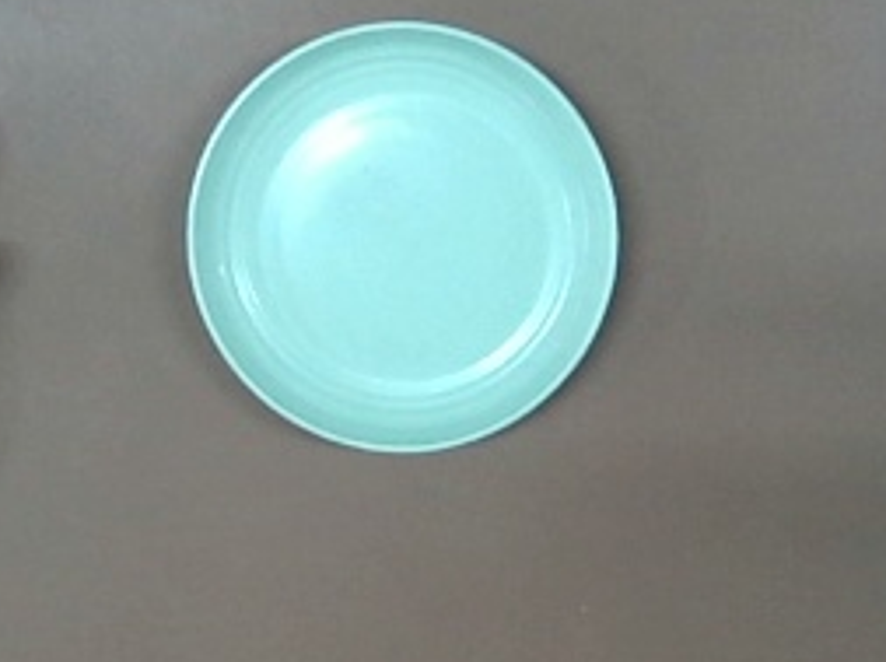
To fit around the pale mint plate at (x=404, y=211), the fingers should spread 19.8cm.
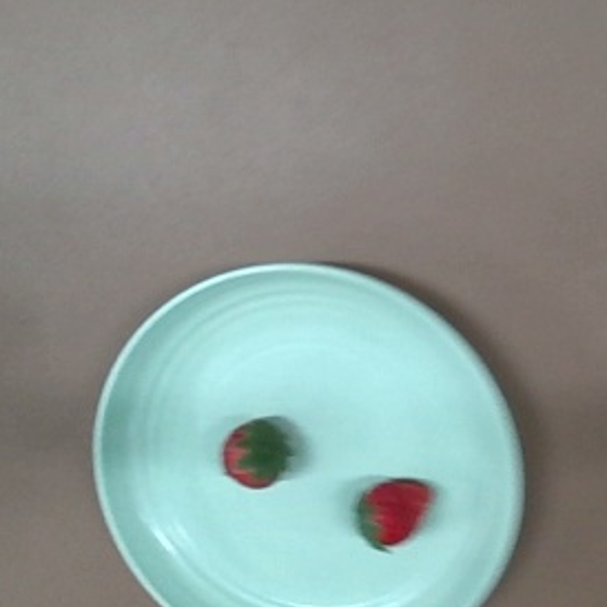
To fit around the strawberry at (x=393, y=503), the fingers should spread 3.6cm.
